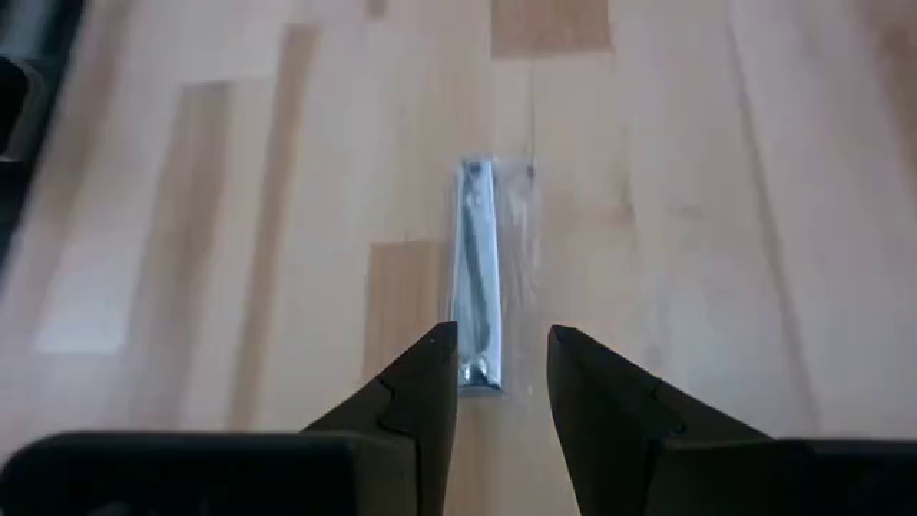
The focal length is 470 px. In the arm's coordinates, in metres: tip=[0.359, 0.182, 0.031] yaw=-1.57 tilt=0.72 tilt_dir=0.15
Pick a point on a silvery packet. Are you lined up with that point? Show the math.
Silvery packet: pixel (480, 273)
Spot straight below the gripper: (508, 357)
Error right in the image: about -0.008 m
Error up in the image: about 0.026 m
Image right, in the arm's axes = (cos(yaw), sin(yaw)) = (cos(-1.57), sin(-1.57)) = (0.001, -1.000)
Image up, in the arm's axes = (-sin(yaw), cos(yaw)) = (1.000, 0.001)
Move = error right * image right + error up * image up = -0.008 * (0.001, -1.000) + 0.026 * (1.000, 0.001) = (0.026, 0.008) m
Target = tip + move = (0.359, 0.182) + (0.026, 0.008) = (0.385, 0.190) m
Length of the move = sqrt(0.026^2 + 0.008^2) = 0.027 m
Lined up (within 0.02 m)? 0.027 >= 0.02, so no
